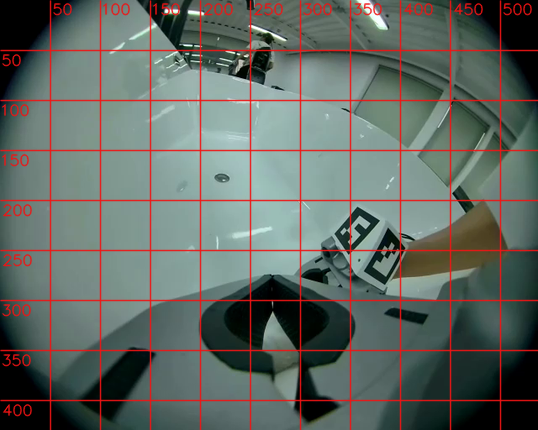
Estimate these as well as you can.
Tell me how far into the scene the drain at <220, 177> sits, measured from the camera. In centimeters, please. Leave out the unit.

54.0

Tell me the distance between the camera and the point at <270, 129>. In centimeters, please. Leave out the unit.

78.1

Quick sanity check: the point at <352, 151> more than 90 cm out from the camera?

No

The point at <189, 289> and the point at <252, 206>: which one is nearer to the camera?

point at <189, 289>

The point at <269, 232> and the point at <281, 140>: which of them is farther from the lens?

point at <281, 140>

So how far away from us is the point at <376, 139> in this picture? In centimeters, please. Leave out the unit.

33.1

